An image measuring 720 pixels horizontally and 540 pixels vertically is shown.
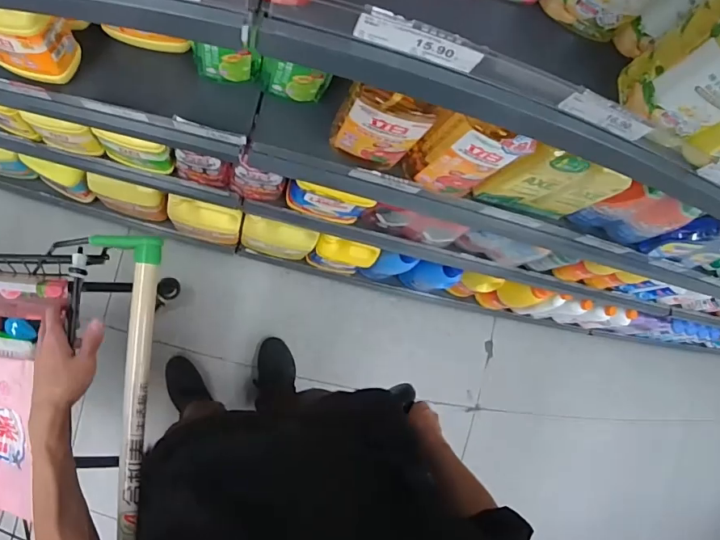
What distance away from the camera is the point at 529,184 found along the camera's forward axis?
0.63 metres

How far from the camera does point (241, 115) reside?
65.6 cm

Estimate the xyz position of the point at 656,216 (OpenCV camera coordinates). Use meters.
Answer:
(0.469, -0.060, 0.676)

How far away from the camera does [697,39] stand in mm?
321

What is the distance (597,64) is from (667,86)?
10.5cm

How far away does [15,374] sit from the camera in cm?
63.6

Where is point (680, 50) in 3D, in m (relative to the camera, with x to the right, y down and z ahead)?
(0.295, -0.170, 0.341)

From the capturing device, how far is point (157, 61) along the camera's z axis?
62.1 centimetres

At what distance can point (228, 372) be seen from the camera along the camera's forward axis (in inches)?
56.68

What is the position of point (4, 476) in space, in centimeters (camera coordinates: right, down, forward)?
(-54.1, 36.8, 60.7)

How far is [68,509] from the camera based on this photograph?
1.331 feet

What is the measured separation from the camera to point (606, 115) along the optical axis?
0.40 meters

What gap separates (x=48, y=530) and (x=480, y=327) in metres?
1.45

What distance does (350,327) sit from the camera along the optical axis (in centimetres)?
151.5
